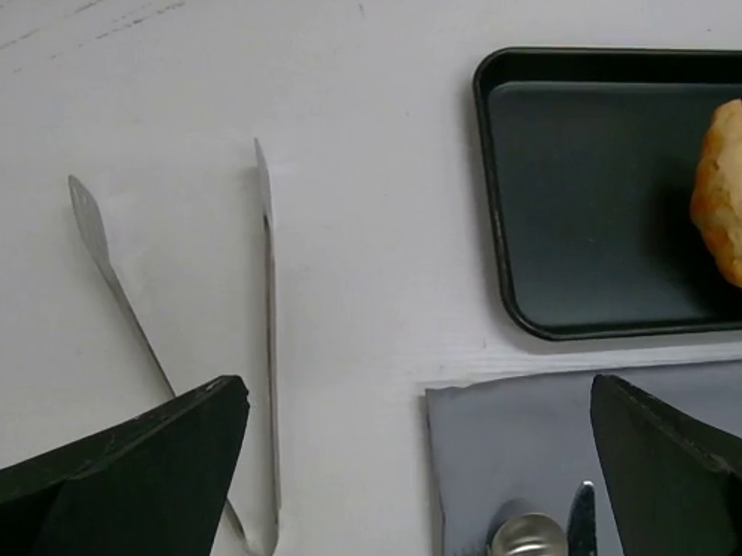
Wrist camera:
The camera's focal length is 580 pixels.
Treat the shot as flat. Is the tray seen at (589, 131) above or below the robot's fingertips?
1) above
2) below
1

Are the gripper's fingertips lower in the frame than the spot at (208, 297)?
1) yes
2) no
1

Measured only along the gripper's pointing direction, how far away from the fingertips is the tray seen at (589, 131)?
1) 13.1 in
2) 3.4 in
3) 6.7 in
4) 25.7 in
1

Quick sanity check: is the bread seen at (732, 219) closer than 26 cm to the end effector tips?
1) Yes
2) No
2

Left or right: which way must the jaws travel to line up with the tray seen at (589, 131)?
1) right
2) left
1

